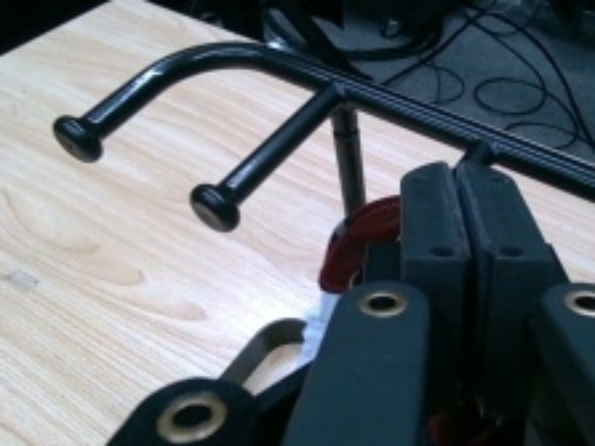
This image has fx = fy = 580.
From where this photo was taken, how far away is the rack at (585,182)? about 4.8 inches
For the spot at pixel (249,233) and the spot at pixel (446,30), whose distance to the camera is larger? the spot at pixel (446,30)
More than 30 inches between the camera and the spot at pixel (241,105)? (Y/N) N
